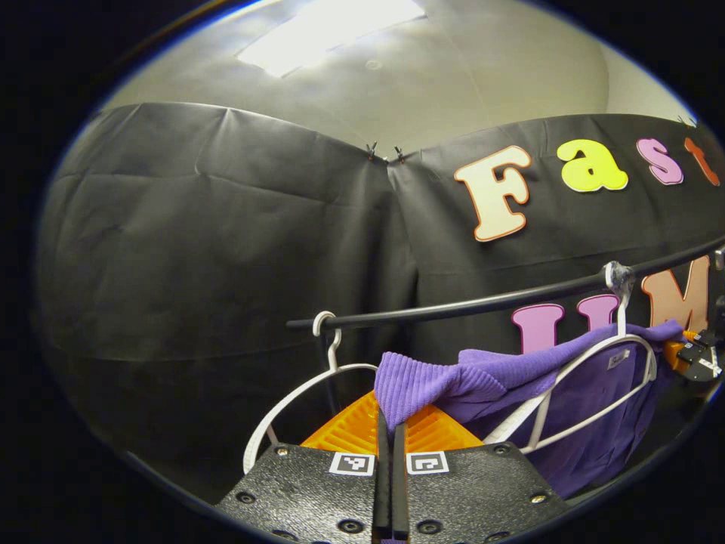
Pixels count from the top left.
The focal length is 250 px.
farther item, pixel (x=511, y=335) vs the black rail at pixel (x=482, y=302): pixel (x=511, y=335)
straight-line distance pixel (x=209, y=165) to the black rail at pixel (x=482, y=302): 56 cm
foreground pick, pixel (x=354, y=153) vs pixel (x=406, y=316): pixel (x=406, y=316)
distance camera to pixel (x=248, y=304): 38 cm
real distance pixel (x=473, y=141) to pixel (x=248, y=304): 92 cm
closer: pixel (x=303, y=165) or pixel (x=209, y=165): pixel (x=209, y=165)
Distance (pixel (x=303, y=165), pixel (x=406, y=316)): 56 cm
